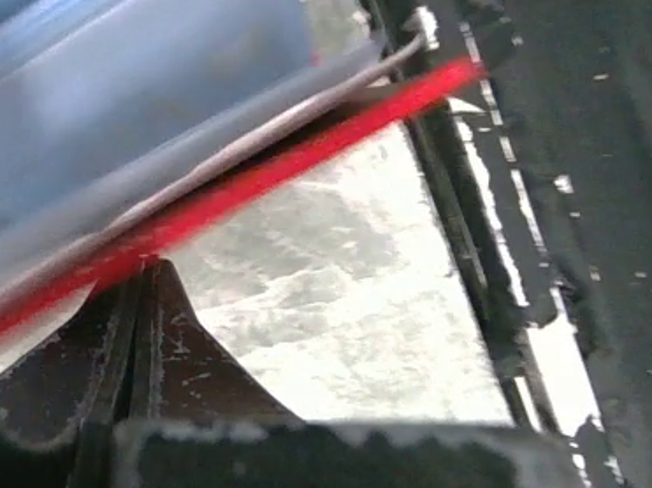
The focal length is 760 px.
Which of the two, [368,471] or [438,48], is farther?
[438,48]

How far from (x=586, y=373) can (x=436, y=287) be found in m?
0.045

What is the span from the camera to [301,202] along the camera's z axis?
183mm

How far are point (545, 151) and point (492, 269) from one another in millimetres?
31

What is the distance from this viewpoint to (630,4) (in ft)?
0.618

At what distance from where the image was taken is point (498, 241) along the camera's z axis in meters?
0.194

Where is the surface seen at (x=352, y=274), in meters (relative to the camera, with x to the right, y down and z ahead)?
(0.006, 0.007, 0.189)

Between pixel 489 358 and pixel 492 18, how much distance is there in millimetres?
83

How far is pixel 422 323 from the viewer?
196mm

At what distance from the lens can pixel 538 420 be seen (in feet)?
0.683

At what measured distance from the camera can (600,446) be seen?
211 millimetres

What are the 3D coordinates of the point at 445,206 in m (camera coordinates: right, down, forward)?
(0.028, -0.009, 0.192)

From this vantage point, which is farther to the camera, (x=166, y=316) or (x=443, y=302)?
(x=443, y=302)

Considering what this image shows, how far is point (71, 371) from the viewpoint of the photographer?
0.086 metres

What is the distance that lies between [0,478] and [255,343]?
0.148m

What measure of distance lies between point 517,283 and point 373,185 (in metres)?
0.043

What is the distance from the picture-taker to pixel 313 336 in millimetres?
190

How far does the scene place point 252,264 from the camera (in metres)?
0.183

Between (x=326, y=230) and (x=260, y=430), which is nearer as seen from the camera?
(x=260, y=430)

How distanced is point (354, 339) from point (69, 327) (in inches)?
3.98

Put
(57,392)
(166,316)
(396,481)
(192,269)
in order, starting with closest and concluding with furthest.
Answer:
(396,481) → (57,392) → (166,316) → (192,269)

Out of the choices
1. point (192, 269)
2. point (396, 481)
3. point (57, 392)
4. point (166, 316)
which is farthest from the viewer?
point (192, 269)

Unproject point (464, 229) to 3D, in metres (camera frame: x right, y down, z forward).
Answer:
(0.033, -0.004, 0.194)
